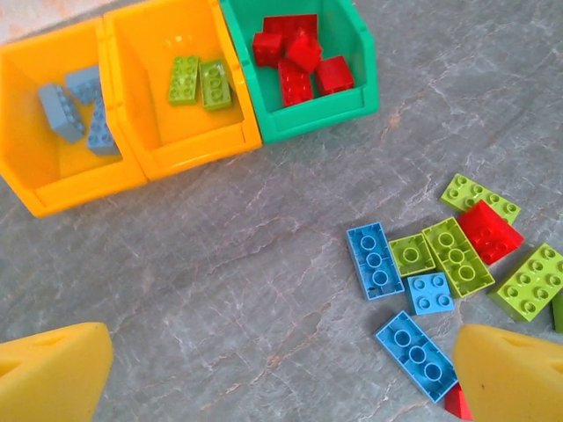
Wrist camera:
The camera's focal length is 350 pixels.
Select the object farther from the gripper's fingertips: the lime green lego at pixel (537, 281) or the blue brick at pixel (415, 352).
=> the lime green lego
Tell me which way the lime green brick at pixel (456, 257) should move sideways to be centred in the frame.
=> left
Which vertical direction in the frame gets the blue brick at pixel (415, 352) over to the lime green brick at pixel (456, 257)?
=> up
